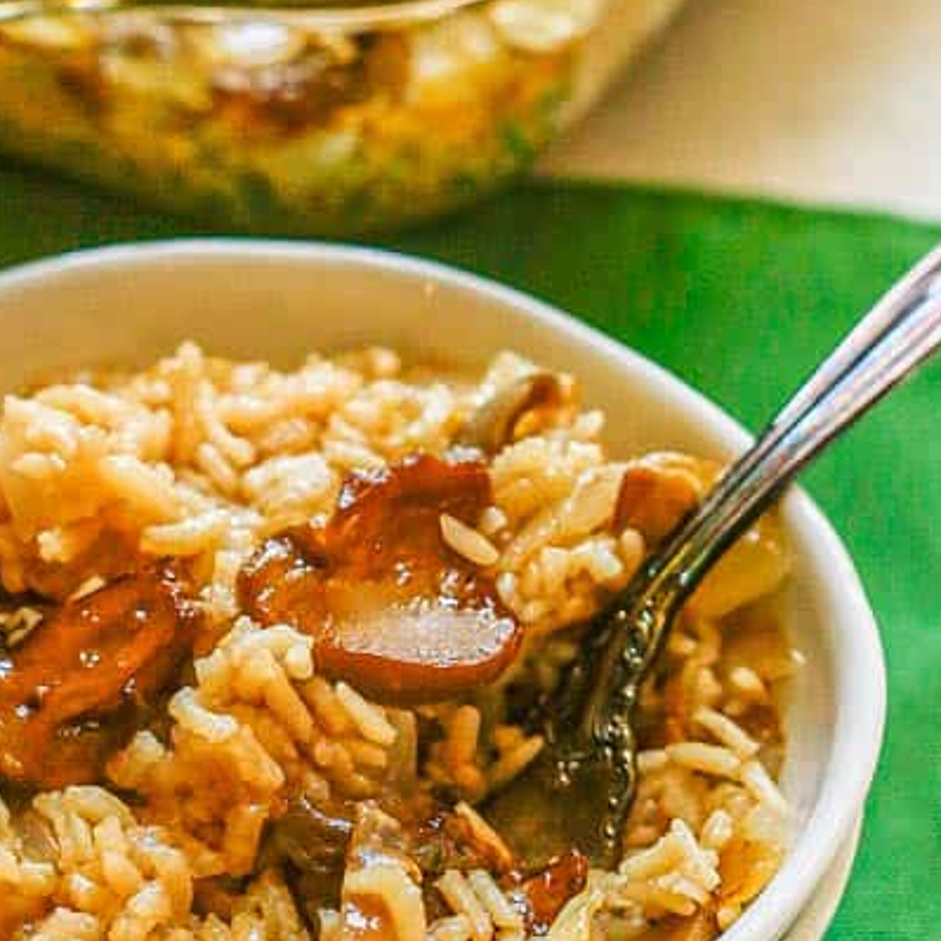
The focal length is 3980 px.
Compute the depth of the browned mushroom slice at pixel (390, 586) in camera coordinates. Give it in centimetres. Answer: around 41.8 centimetres
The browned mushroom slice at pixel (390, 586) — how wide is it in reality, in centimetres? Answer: around 2.6 centimetres
